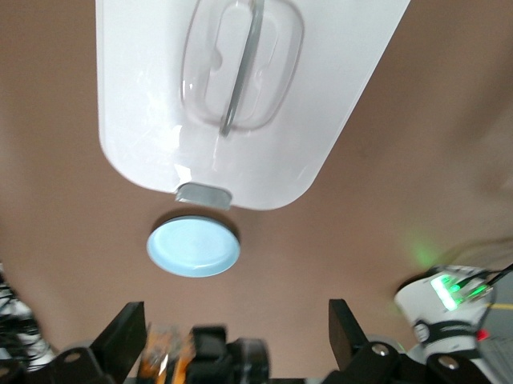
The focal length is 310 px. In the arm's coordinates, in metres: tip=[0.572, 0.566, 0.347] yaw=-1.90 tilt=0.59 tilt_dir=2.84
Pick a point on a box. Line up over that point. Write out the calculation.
Box: at (161, 120)
Spot straight below the gripper: (240, 124)
Gap right in the picture: about -0.078 m
Gap up in the picture: about 0.007 m
Picture right, in the arm's axes = (cos(yaw), sin(yaw)) = (cos(-1.90), sin(-1.90)) = (-0.323, -0.946)
Picture up, in the arm's axes = (-sin(yaw), cos(yaw)) = (0.946, -0.323)
Move = gap right * picture right + gap up * picture up = -0.078 * (-0.323, -0.946) + 0.007 * (0.946, -0.323) = (0.032, 0.072) m
New position = tip + move = (0.572, 0.566) + (0.032, 0.072) = (0.604, 0.638) m
Length of the move = sqrt(0.032^2 + 0.072^2) = 0.079 m
Lined up before moving (within 0.02 m)? 0.079 >= 0.02, so no
